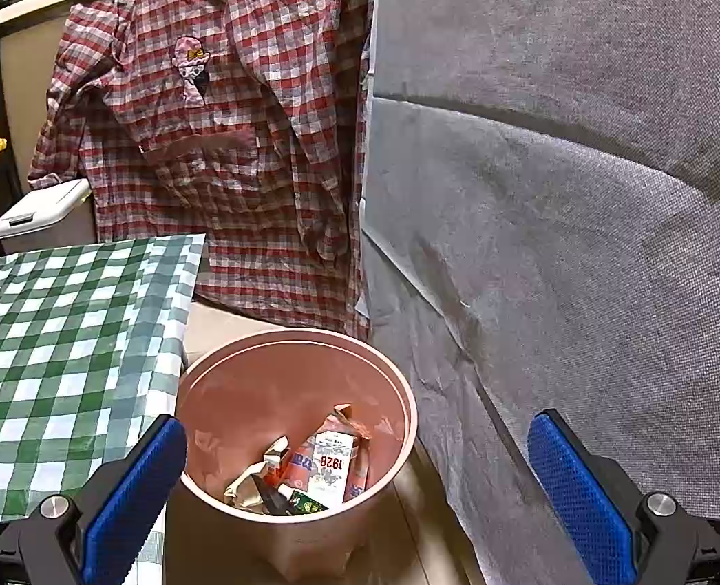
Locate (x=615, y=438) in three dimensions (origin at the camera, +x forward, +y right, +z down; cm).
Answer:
(17.1, 12.6, 7.1)

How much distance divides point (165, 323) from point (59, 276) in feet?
0.840

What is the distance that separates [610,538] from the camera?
0.064 metres

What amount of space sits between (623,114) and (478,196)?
0.154 meters

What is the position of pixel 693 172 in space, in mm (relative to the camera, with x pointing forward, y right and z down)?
(118, 126, -46)

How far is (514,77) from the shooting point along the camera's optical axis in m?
0.227

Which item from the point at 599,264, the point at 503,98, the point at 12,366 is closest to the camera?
the point at 599,264

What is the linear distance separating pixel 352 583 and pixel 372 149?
59.2 cm

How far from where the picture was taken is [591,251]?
0.613ft

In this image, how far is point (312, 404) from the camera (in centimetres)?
53.7

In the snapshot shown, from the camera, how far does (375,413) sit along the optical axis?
0.489 m

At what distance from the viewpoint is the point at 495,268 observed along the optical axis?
28.6cm

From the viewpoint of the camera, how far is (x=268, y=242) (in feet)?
2.871

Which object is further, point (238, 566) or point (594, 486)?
point (238, 566)

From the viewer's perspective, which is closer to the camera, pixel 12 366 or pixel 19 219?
pixel 12 366

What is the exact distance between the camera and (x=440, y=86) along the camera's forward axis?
0.335 metres

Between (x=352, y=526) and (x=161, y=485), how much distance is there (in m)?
0.314
